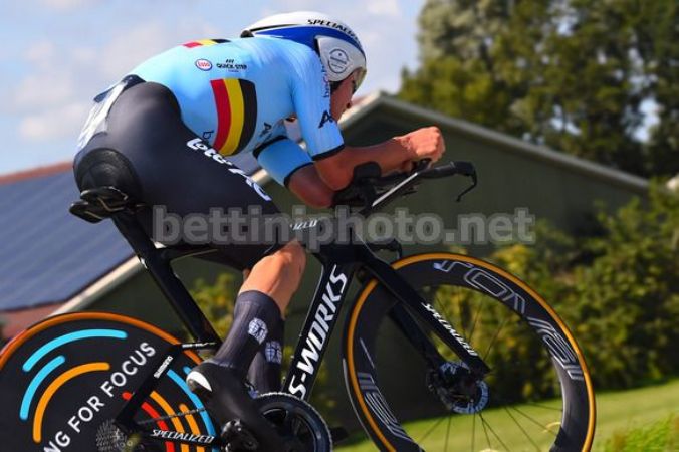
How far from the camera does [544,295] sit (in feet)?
95.7

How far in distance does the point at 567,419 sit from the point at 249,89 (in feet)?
6.15

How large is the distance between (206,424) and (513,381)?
18.7 meters

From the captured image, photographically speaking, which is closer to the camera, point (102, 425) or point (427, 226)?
point (102, 425)

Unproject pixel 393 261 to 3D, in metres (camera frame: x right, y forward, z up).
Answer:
(0.20, 8.85, -0.13)

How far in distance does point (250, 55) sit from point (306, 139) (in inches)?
14.2

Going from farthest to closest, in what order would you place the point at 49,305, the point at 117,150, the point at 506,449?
the point at 49,305 → the point at 506,449 → the point at 117,150

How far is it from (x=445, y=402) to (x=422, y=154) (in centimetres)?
93

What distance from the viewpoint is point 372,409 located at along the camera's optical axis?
27.2 ft

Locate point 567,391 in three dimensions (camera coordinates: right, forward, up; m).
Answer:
(0.88, 9.10, -0.64)

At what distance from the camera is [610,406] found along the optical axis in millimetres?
24109

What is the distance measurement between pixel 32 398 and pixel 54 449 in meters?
0.19

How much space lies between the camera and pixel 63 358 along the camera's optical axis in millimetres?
7973

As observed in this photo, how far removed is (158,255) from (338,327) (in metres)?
17.6

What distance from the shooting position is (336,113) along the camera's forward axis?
8898mm

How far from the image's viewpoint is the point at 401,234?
10.3m

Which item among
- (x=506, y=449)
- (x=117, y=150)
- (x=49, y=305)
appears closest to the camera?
(x=117, y=150)

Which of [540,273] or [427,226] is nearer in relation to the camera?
[427,226]

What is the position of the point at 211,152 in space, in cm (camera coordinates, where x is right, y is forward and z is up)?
(-43, 793, 25)

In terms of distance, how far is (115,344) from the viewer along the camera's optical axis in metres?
8.14

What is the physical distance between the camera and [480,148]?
34812mm

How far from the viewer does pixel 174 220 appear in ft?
26.1
